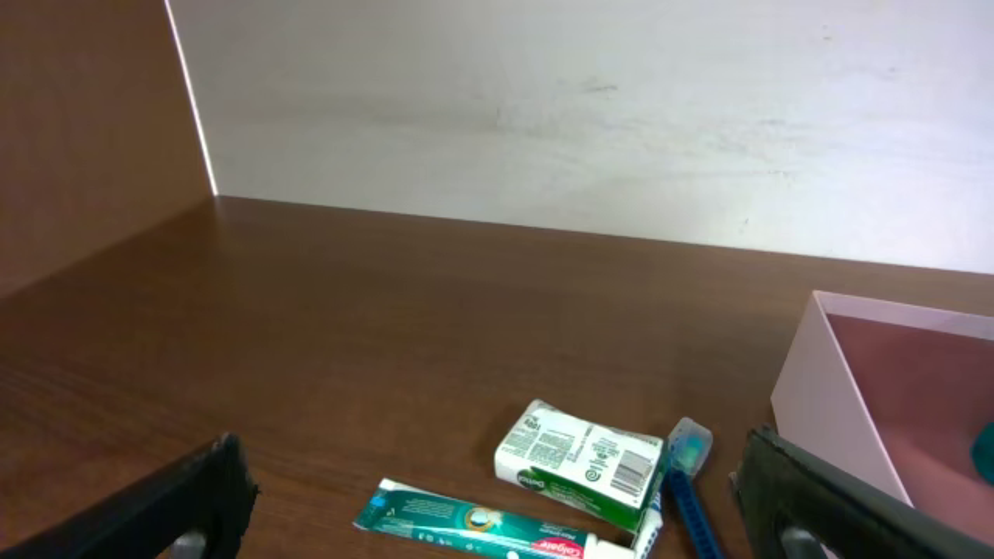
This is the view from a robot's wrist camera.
* **gripper advance to level with the teal toothpaste tube seen at [409, 513]:** 11.5 centimeters
* **Own-frame vertical TCP shift toward the teal toothpaste tube seen at [409, 513]:** down
* **lateral move to align with the teal toothpaste tube seen at [409, 513]:** left by 4.7 centimeters
